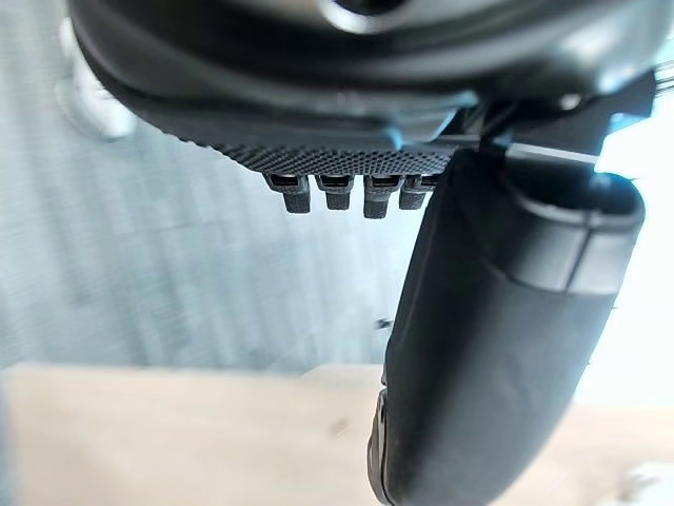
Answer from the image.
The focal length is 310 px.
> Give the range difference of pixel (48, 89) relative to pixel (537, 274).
Depth difference is 55.0 cm.
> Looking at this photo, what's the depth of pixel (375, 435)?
It's roughly 9.5 cm from the lens.
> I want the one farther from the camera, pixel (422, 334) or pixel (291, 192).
Pixel (291, 192) sits farther back.
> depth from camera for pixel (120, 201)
Pixel (120, 201) sits about 70.4 cm away.
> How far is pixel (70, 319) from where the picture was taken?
Roughly 60.4 cm from the viewpoint.
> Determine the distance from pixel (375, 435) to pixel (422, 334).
About 5.1 cm.
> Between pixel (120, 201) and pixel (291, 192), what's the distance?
My estimate is 75.5 cm.
